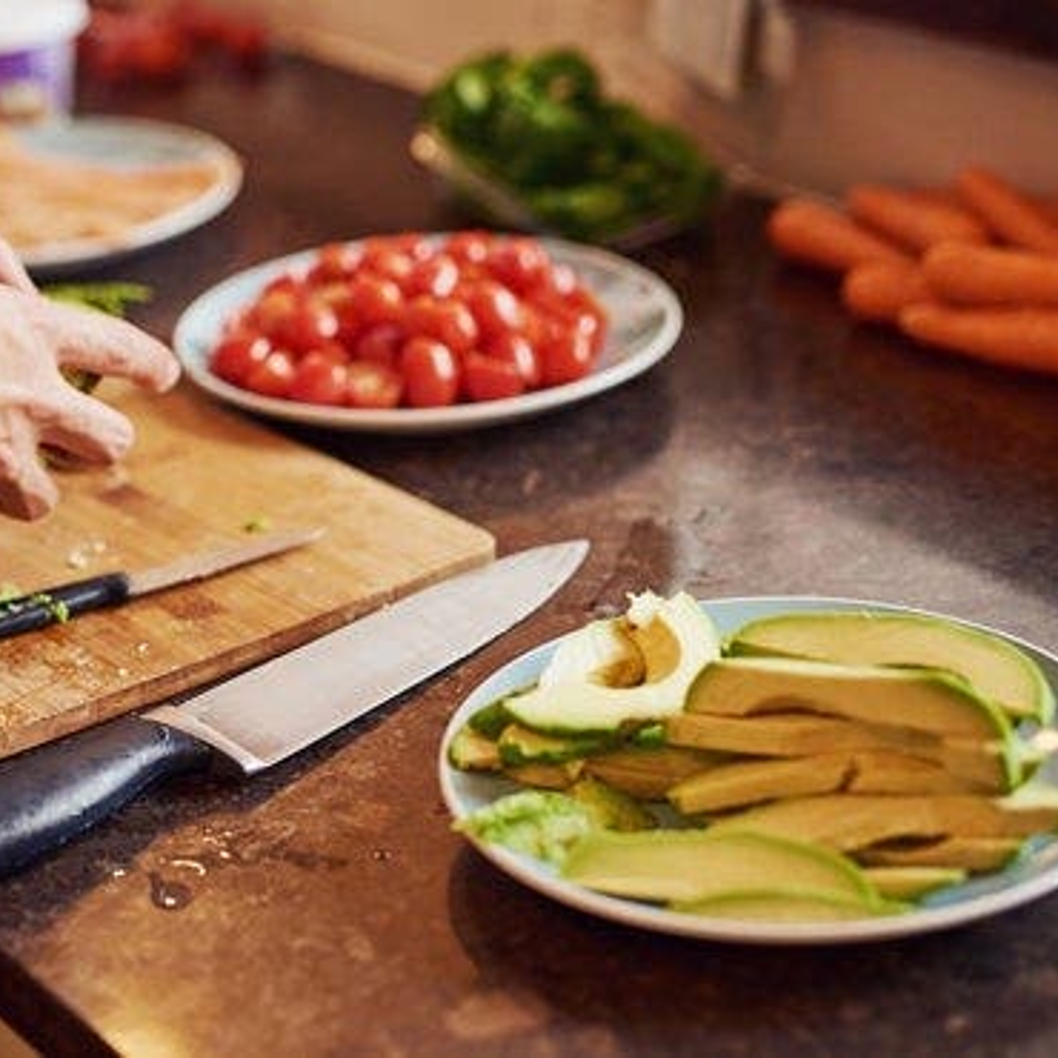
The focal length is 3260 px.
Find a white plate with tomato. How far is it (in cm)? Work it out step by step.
Position in the image: (427, 330)
Opposite edges: (175, 347), (679, 318)
Size in the image = √((679 - 175)² + (347 - 318)²) = 505 px
Actual size ≈ 21.5 cm
Depth = focal length · actual size / size in the image = 3260 · 21.5 / 505 = 138.8 cm
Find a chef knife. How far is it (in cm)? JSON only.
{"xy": [201, 736], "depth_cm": 109.1}
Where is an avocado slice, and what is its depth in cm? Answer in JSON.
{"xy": [905, 816], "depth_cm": 97.5}
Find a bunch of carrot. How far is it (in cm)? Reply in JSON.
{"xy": [999, 278], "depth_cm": 137.8}
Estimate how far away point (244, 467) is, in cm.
132.9
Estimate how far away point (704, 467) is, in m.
1.319
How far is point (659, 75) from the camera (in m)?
1.704
